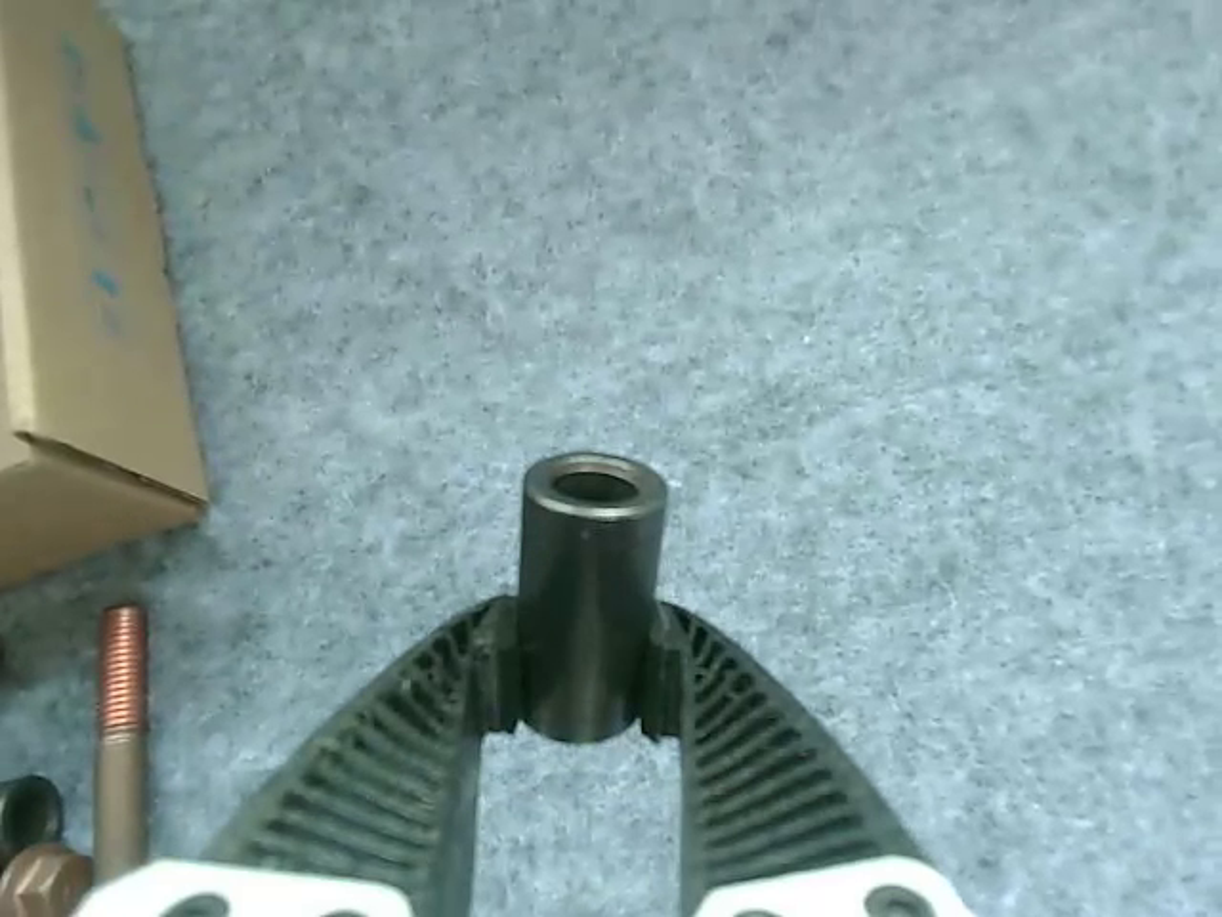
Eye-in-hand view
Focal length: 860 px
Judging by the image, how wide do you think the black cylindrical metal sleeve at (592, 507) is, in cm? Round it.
2
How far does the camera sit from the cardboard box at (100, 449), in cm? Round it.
17
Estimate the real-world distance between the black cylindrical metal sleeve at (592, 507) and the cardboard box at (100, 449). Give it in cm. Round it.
11
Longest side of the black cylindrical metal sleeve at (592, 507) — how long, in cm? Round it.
4
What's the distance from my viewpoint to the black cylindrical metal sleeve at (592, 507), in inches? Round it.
4
